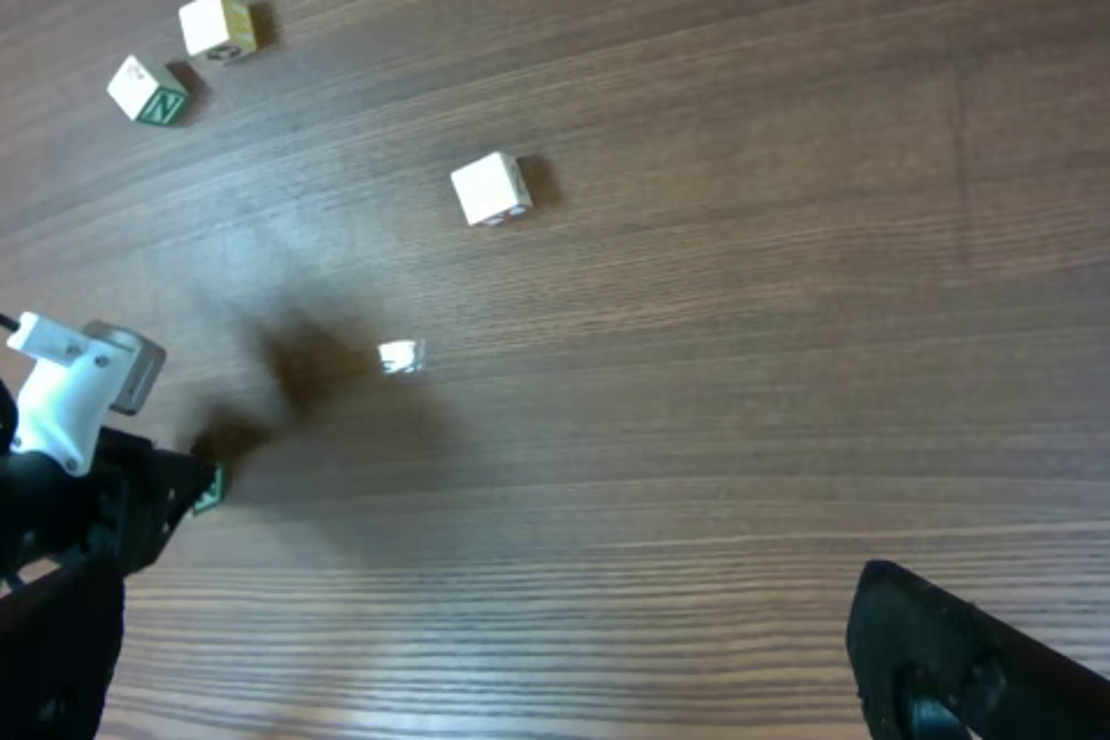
**Question:** How wide is the cube near (x=489, y=182) from the gripper's point of view?
**Answer:** It measures about 3.5 centimeters.

**Question:** What is the depth value of the cube near (x=489, y=182)?
**Answer:** Roughly 40.4 centimeters.

